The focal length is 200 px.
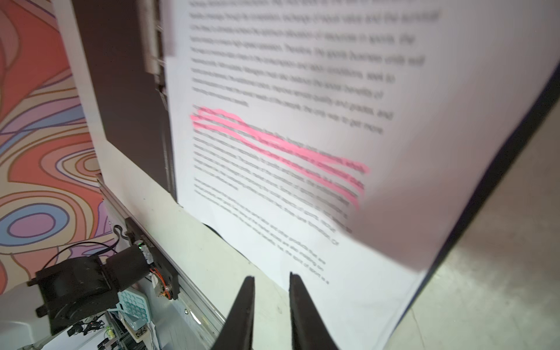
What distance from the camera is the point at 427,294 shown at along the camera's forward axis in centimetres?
10.0

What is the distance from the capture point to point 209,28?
13.4 centimetres

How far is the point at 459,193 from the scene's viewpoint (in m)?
0.080

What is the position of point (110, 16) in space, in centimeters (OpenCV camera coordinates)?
(-17.8, -16.5, 21.9)

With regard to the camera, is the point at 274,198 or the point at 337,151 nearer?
the point at 337,151

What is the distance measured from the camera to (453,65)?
0.230 feet

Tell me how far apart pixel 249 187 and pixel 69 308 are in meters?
0.340

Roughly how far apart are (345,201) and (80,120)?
25.53 inches

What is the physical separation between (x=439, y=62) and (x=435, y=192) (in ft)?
0.160

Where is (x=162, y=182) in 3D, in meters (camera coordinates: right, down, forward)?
(-0.145, 0.011, 0.263)

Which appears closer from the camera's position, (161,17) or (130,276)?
(161,17)

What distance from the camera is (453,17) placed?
0.218 feet

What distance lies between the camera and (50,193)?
0.482 metres

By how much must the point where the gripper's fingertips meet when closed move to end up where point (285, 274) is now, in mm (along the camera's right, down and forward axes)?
(13, 27, 67)

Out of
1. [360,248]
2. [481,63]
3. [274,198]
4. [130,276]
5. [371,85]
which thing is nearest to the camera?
[481,63]

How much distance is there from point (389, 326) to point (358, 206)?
0.074 meters

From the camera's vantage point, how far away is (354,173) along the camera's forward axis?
0.338ft

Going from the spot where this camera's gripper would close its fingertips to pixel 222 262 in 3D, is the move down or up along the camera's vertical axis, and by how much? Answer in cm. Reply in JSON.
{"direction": "down", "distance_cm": 4.5}

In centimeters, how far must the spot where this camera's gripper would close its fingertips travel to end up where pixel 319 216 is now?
5.1

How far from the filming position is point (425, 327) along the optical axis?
0.105 meters

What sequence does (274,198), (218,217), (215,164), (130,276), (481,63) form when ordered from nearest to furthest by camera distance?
(481,63) → (274,198) → (215,164) → (218,217) → (130,276)

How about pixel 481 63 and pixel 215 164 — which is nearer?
pixel 481 63

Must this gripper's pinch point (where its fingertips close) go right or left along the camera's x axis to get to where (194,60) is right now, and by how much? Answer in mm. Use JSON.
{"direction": "left", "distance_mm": 57}

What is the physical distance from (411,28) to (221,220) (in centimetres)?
18.5

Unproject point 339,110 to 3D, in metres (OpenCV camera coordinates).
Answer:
(0.034, -0.030, 0.098)

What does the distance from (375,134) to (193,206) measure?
0.652 ft

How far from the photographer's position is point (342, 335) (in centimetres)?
14.3
